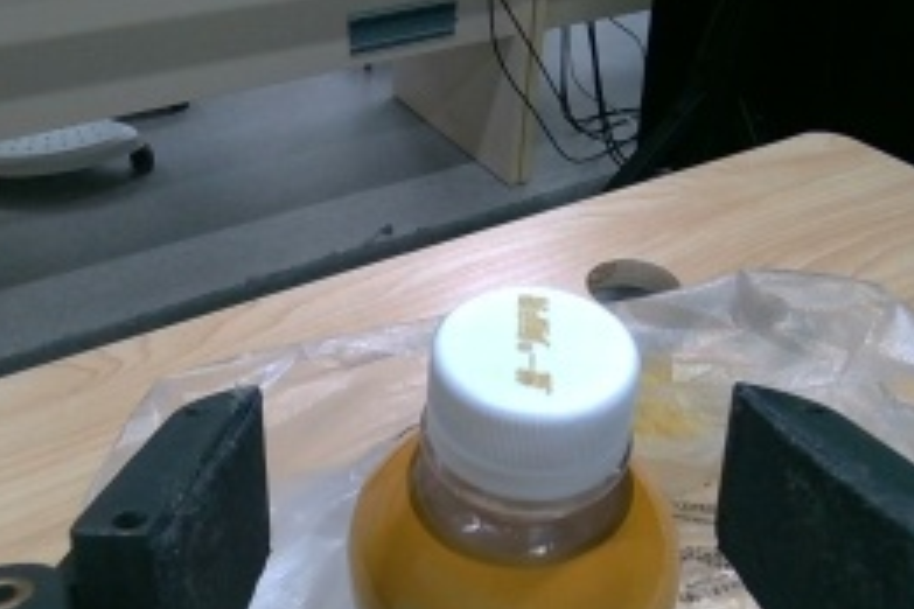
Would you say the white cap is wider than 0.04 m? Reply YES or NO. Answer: NO.
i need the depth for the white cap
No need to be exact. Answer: 0.10 m.
